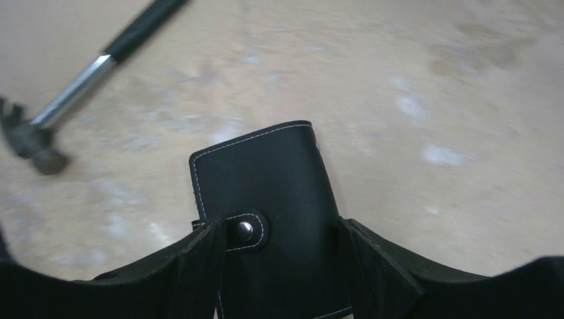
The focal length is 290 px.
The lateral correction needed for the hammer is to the left.
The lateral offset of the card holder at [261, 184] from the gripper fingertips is 11 mm to the left.
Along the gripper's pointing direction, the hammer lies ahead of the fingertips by 69 mm.
